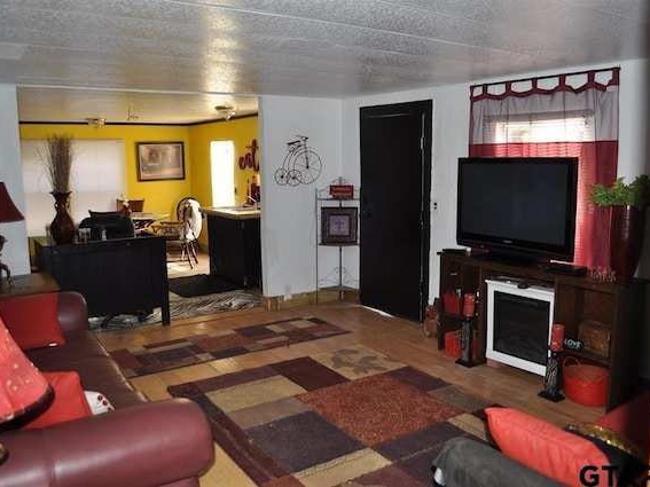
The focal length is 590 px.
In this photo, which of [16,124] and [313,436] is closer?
[313,436]

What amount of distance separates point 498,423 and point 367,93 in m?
4.39

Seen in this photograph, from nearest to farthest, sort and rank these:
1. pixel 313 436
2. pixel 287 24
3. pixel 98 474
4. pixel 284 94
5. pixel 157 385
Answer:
1. pixel 98 474
2. pixel 287 24
3. pixel 313 436
4. pixel 157 385
5. pixel 284 94

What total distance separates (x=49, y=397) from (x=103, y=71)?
333 centimetres

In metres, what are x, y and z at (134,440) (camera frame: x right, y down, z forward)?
(-0.59, 0.61, 1.82)

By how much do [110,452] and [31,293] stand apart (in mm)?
2713

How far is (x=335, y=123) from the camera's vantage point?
20.7 feet

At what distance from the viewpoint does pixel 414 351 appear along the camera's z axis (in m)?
4.70

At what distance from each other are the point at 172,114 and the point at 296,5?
6270 mm

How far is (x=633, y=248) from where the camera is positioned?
348 cm

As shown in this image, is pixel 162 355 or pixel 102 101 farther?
pixel 102 101

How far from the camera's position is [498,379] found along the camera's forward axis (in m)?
4.08

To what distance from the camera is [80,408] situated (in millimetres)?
1988

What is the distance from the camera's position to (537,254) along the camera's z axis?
4035 millimetres

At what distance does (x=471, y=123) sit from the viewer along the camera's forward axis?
479 cm

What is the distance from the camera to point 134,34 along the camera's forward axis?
2.95 metres

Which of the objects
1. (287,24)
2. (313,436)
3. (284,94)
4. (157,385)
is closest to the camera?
(287,24)

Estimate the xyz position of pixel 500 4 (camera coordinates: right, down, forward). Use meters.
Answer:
(0.72, -0.98, 2.41)

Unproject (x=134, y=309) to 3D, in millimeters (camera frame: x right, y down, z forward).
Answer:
(-1753, 612, 5427)

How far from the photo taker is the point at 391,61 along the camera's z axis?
3784mm

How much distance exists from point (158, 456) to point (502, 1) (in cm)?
213

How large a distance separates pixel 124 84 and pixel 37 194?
16.6ft
